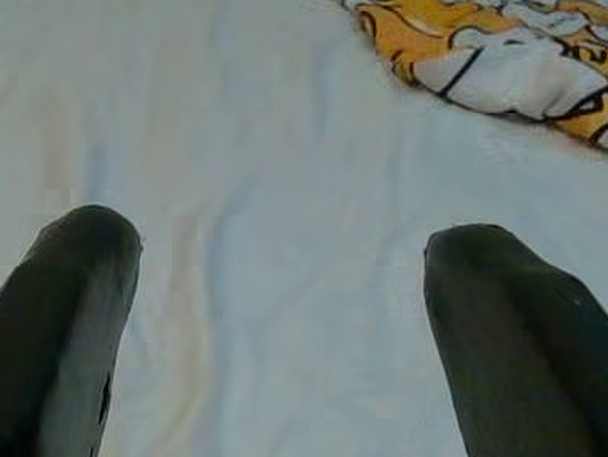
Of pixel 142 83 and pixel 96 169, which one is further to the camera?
pixel 142 83

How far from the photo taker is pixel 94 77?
60.0 centimetres

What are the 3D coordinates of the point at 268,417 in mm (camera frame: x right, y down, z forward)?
(-17, 85, 299)

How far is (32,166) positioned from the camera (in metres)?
0.46

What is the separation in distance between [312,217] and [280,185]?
1.72 inches

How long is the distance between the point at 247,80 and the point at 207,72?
0.140 feet

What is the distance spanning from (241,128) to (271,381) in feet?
0.88

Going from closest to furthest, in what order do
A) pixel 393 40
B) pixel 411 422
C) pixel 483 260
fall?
pixel 483 260 < pixel 411 422 < pixel 393 40

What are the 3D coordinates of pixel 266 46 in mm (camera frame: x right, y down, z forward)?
(-40, -194, 691)

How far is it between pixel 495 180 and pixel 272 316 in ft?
0.72

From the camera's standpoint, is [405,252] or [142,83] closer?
[405,252]

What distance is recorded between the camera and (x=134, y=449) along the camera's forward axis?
0.909 feet

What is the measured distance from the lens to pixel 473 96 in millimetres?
580

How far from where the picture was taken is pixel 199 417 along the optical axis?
0.964 ft

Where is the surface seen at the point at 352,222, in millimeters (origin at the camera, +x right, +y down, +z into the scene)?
(31, -4, 429)

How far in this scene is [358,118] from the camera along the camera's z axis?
55.6 centimetres

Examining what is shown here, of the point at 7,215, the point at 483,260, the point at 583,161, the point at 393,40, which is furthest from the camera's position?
the point at 393,40

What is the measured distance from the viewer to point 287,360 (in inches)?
12.84

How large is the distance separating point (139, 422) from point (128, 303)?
20.1 centimetres

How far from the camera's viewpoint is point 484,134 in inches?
21.47

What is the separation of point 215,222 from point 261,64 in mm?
281

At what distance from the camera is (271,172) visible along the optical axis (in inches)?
18.65
